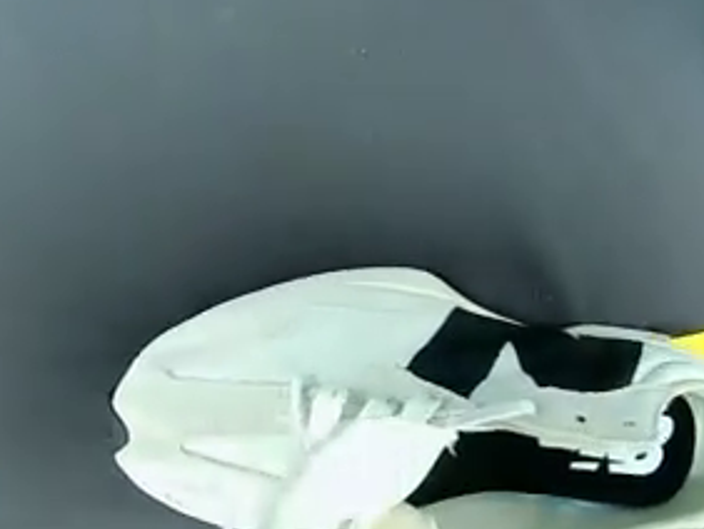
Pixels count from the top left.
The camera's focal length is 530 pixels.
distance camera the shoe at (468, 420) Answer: 6.1 in.
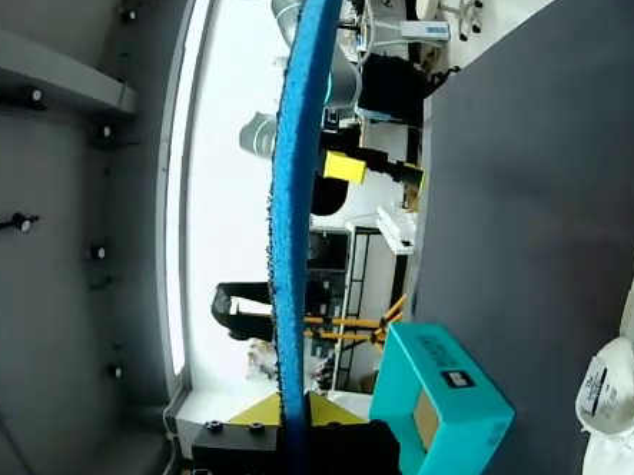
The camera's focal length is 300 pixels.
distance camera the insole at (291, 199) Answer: 2.5 in.
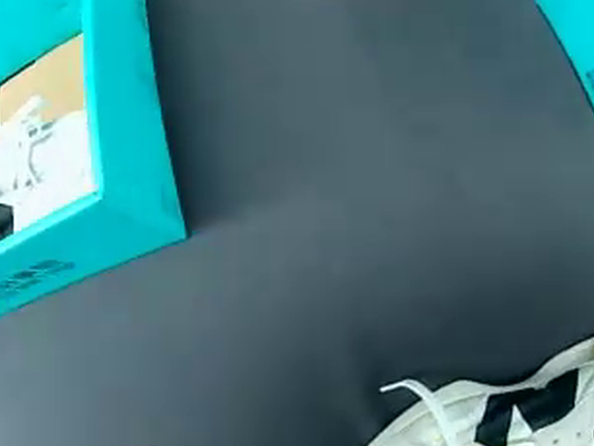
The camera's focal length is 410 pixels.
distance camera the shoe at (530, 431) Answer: 8.4 in.
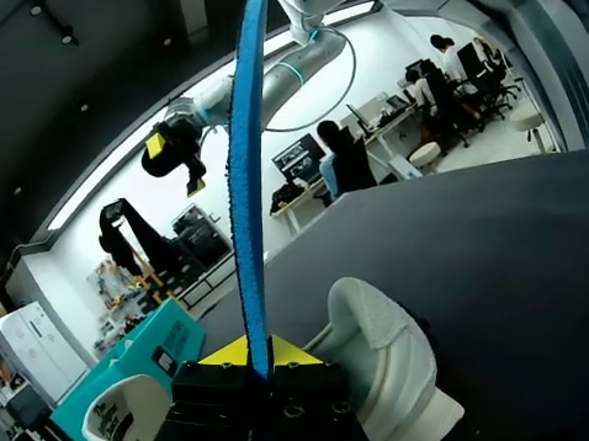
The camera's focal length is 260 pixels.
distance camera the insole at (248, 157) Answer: 2.9 in.
